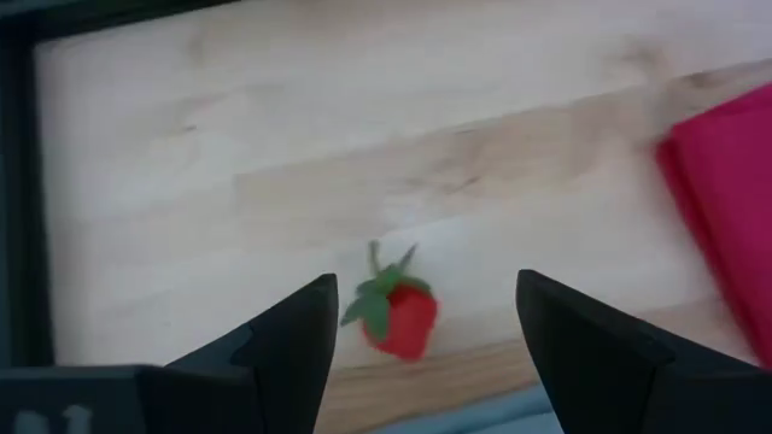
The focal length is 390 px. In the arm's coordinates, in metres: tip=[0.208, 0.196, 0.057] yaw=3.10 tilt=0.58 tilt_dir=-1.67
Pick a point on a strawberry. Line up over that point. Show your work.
Strawberry: at (395, 308)
Where the gripper would land: (413, 295)
Error right in the picture ≈ -0.007 m
Error up in the picture ≈ -0.004 m
Picture right, in the arm's axes = (cos(yaw), sin(yaw)) = (cos(3.10), sin(3.10)) = (-0.999, 0.042)
Picture up, in the arm's axes = (-sin(yaw), cos(yaw)) = (-0.042, -0.999)
Move = error right · picture right + error up · picture up = -0.007 · (-0.999, 0.042) + (-0.004) · (-0.042, -0.999) = (0.007, 0.004) m
Target = tip + move = (0.208, 0.196) + (0.007, 0.004) = (0.215, 0.200) m
Distance to move = √(0.007² + 0.004²) = 0.008 m
Lined up to begin with (within 0.02 m)? 0.008 < 0.02, so yes
